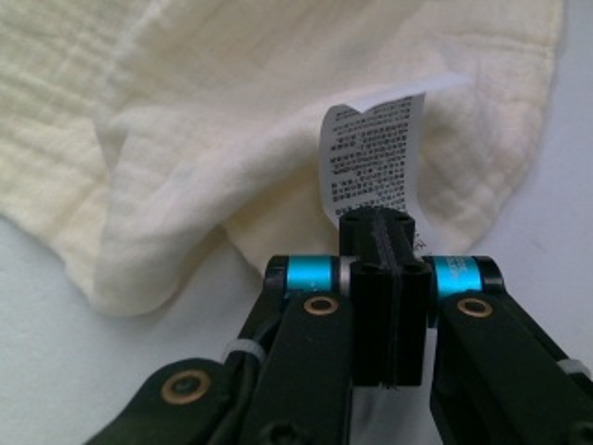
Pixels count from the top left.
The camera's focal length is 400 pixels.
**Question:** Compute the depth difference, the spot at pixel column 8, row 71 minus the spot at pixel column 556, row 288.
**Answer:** Behind the spot at pixel column 556, row 288, at a greater camera distance, sits the spot at pixel column 8, row 71, by 65 mm.

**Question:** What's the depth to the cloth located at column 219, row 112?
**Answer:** The image puts the cloth located at column 219, row 112 at a depth of 131 mm.

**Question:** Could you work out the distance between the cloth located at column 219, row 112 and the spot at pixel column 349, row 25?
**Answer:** The straight-line distance between the cloth located at column 219, row 112 and the spot at pixel column 349, row 25 is 67 mm.

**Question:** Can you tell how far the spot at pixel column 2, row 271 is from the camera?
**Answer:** Along the camera's viewing axis, the spot at pixel column 2, row 271 is 125 mm out.

